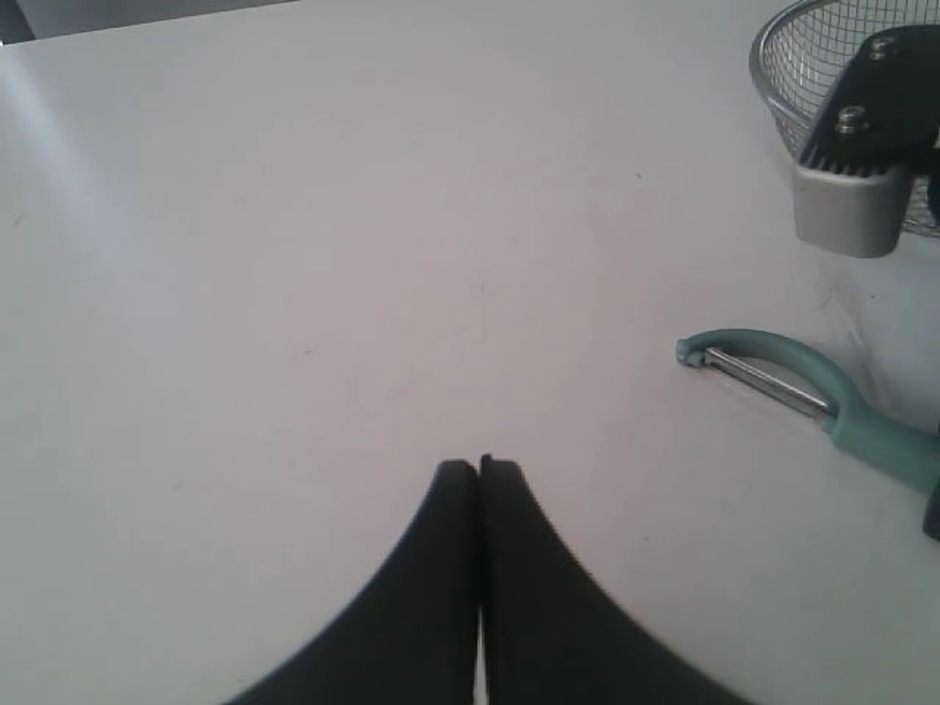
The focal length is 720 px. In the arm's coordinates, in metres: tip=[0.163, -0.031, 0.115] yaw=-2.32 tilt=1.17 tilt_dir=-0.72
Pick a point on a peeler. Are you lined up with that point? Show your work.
Peeler: pixel (881, 438)
Going straight down, the gripper lands: below the picture
Gap right in the picture ~ 0.132 m
Gap up in the picture ~ 0.086 m
Picture right, in the arm's axes = (cos(yaw), sin(yaw)) = (cos(-2.32), sin(-2.32)) = (-0.681, -0.732)
Picture up, in the arm's axes = (-sin(yaw), cos(yaw)) = (0.732, -0.681)
Move = gap right * picture right + gap up * picture up = 0.132 * (-0.681, -0.732) + 0.086 * (0.732, -0.681) = (-0.027, -0.155) m
New position = tip + move = (0.163, -0.031) + (-0.027, -0.155) = (0.136, -0.186) m
Length of the move = sqrt((-0.027)**2 + (-0.155)**2) = 0.157 m
Lined up (within 0.02 m)? 0.157 >= 0.02, so no
